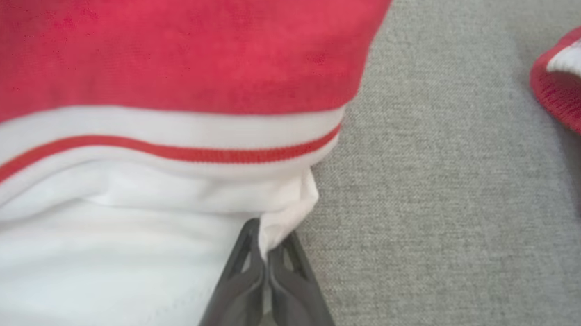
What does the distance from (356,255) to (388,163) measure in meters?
0.04

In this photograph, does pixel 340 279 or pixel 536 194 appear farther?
pixel 536 194

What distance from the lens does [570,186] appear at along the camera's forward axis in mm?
125

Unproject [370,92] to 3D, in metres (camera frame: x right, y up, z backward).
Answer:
(0.031, 0.026, -0.138)

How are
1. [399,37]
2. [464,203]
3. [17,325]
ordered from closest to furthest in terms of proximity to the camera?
[17,325], [464,203], [399,37]

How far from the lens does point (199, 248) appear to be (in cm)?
9.4

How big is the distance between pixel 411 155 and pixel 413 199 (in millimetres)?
18

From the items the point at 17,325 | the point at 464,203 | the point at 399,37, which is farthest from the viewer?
the point at 399,37

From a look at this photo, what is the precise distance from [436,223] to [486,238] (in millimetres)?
18

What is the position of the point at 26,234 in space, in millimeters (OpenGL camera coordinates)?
(-69, -18, -84)

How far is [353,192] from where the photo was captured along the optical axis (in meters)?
0.11

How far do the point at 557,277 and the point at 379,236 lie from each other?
2.37 inches

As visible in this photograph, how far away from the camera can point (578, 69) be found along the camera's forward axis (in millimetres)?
124

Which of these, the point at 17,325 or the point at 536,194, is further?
the point at 536,194

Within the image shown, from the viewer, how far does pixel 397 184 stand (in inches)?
4.62

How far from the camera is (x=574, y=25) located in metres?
0.18

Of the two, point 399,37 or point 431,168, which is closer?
point 431,168

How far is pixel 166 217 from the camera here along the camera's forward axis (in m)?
0.10

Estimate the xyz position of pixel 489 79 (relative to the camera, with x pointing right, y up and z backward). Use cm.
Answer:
(8.3, 3.4, -15.0)

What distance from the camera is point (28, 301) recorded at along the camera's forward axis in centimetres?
8.0

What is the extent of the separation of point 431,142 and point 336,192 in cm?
4.3

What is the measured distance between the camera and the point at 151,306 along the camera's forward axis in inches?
3.34

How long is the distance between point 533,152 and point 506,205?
29 mm
